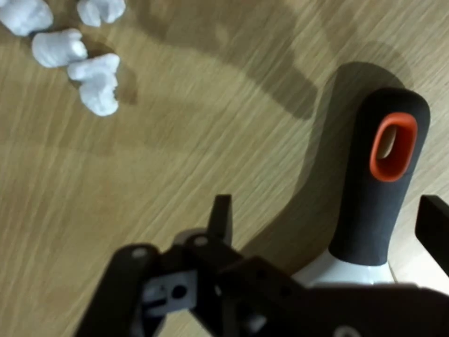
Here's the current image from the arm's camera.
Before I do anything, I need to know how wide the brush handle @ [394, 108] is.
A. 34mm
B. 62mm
A. 34mm
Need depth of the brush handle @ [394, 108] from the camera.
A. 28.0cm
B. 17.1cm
B. 17.1cm
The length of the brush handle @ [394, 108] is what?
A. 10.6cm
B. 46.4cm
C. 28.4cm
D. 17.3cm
A. 10.6cm
